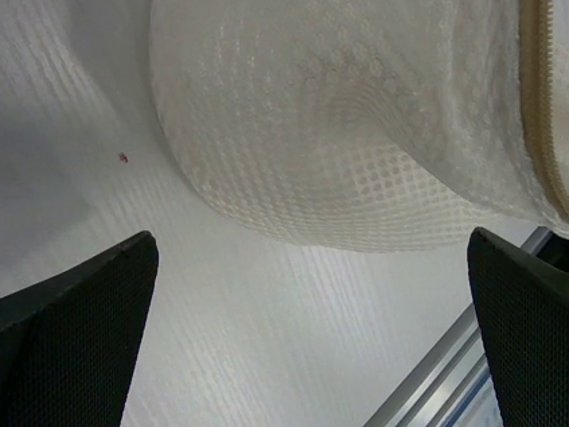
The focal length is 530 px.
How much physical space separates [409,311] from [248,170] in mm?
185

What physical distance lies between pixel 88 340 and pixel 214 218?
0.298ft

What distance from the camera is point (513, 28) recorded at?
0.099 meters

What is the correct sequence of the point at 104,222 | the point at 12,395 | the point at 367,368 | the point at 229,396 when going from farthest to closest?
1. the point at 367,368
2. the point at 229,396
3. the point at 104,222
4. the point at 12,395

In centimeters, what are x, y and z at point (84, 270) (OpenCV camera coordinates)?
(-4.3, 1.2, 11.6)

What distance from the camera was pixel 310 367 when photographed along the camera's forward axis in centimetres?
25.6

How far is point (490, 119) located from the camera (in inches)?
4.26

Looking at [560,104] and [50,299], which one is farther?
[560,104]

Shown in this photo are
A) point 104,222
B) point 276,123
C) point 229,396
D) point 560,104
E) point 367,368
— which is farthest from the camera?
point 367,368

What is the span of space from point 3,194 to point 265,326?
119mm

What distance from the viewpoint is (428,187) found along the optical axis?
0.144 meters

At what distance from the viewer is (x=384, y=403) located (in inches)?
12.20

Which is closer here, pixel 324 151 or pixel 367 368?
pixel 324 151

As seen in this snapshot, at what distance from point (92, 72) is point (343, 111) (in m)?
0.077

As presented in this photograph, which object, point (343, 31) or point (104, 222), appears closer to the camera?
point (343, 31)

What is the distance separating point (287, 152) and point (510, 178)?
0.181 ft

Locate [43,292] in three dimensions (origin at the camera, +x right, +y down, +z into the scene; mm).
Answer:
(-45, 15, 102)

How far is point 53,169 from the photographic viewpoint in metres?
0.154

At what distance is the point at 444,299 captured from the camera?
1.064 ft

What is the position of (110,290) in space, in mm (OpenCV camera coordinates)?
(-38, 17, 120)

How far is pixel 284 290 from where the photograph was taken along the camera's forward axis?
229 mm

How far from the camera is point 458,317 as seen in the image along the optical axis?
343 millimetres

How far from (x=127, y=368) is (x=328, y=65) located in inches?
3.38
